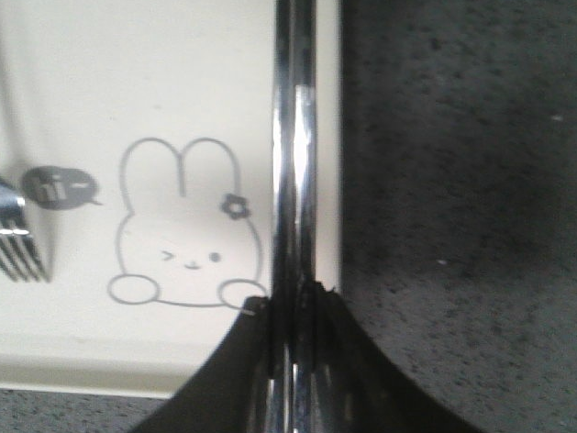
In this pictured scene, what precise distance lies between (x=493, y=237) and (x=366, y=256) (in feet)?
0.17

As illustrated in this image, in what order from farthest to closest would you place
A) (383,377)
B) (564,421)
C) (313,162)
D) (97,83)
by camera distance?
(564,421) > (97,83) > (313,162) > (383,377)

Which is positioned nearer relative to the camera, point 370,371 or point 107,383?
point 370,371

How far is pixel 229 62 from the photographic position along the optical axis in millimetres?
169

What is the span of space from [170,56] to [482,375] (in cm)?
18.2

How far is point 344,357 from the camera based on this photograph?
3.30 inches

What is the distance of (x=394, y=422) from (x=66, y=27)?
0.17 meters

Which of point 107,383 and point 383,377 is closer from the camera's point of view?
point 383,377

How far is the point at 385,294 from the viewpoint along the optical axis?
0.622 ft

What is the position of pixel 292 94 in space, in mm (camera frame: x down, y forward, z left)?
(-27, 100, -1)

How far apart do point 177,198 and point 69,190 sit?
4.4 cm

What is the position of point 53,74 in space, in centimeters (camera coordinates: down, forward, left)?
(-5.4, 17.3, 9.0)

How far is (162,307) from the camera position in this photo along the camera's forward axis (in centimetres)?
19.4

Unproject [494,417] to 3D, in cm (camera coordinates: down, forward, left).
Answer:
(8.7, 20.1, -9.0)

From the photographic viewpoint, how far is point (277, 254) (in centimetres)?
11.1

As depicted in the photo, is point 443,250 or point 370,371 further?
point 443,250

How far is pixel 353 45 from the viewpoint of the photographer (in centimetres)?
16.7

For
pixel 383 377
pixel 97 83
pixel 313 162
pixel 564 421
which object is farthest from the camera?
pixel 564 421

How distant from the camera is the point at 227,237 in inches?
7.30

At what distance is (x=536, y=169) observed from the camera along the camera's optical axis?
17.5 centimetres

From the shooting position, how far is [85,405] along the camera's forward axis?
0.21 m

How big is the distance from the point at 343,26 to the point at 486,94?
0.06m

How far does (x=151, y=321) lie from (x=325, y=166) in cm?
10.0
